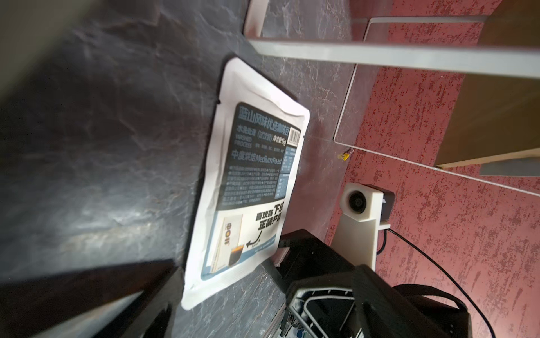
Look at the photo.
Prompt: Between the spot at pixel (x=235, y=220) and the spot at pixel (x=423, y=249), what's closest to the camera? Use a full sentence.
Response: Looking at the spot at pixel (x=235, y=220) and the spot at pixel (x=423, y=249), what sits nearer the lens is the spot at pixel (x=235, y=220).

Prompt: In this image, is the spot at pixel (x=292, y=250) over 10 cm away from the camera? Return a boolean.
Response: True

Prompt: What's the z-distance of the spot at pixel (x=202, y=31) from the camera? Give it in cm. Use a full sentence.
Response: The camera sees the spot at pixel (x=202, y=31) at a depth of 7.3 cm.

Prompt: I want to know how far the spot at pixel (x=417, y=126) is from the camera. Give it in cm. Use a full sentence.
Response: The spot at pixel (x=417, y=126) lies at roughly 66.8 cm from the camera.

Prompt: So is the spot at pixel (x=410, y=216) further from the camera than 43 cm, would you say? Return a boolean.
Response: True

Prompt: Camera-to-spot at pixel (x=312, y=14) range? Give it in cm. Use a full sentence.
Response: From the lens, the spot at pixel (x=312, y=14) is about 14.5 cm away.

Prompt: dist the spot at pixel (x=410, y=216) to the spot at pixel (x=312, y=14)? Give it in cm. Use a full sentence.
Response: The vector from the spot at pixel (x=410, y=216) to the spot at pixel (x=312, y=14) has a length of 73.8 cm.

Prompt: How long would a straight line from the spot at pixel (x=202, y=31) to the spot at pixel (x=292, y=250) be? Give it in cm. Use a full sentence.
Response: The spot at pixel (x=202, y=31) and the spot at pixel (x=292, y=250) are 20.2 cm apart.

